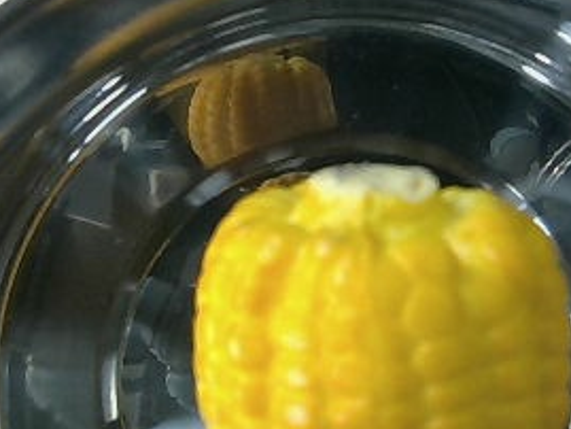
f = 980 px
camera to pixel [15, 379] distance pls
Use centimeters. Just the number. 23.0
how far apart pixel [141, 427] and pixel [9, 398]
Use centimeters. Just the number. 3.8
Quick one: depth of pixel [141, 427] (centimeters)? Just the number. 25.2
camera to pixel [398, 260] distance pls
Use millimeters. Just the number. 124
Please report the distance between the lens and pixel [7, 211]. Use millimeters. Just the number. 206
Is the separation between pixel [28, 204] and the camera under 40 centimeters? yes
